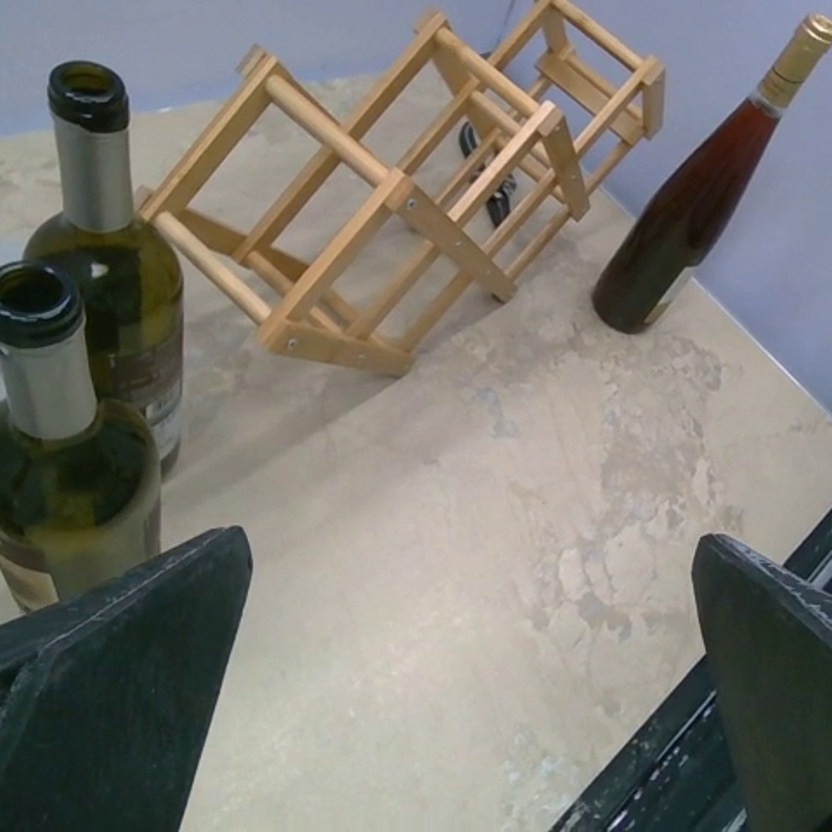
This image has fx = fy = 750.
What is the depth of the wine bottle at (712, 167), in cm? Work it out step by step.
True size ≈ 5.4 cm
Edge pixels: (692, 154), (744, 189)
Size in pixels = √((744 - 692)² + (189 - 154)²) = 63 px
Depth = focal length · true size / size in pixels = 750 · 5.4 / 63 = 64.3 cm
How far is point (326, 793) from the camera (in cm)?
45.0
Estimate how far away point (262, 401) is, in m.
0.581
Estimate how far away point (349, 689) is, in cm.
48.9
